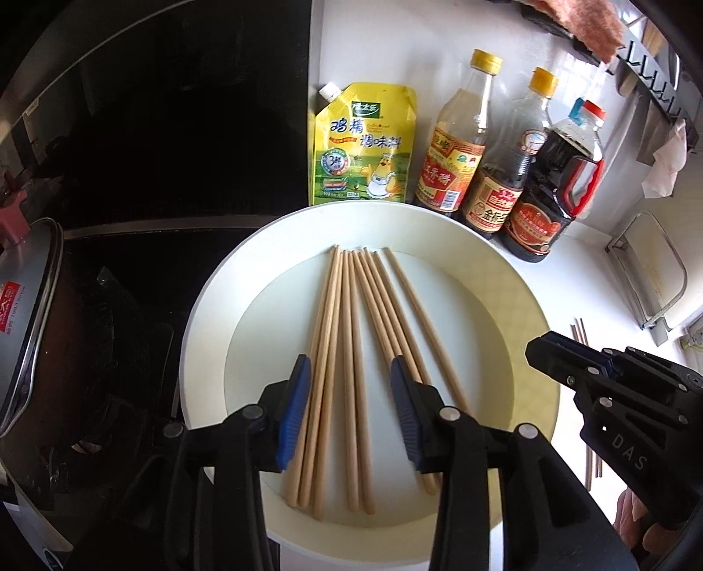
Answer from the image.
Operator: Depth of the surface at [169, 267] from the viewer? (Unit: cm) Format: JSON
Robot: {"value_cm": 27.6}
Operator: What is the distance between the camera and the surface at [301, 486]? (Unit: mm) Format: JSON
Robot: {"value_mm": 154}
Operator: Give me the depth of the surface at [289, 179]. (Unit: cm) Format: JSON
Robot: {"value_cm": 28.1}
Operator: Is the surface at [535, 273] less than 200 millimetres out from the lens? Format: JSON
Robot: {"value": false}
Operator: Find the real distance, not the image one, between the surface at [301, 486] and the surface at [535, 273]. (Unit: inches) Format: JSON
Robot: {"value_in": 15.7}
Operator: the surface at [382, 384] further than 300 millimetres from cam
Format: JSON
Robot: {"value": false}
